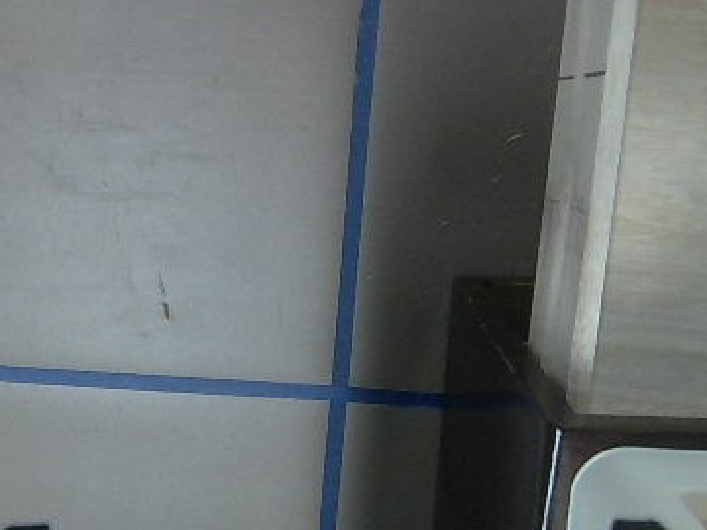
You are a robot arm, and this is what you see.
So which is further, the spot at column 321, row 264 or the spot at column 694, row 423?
spot at column 321, row 264
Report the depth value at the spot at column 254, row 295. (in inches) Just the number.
20.2
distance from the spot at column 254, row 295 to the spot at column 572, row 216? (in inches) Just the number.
8.4
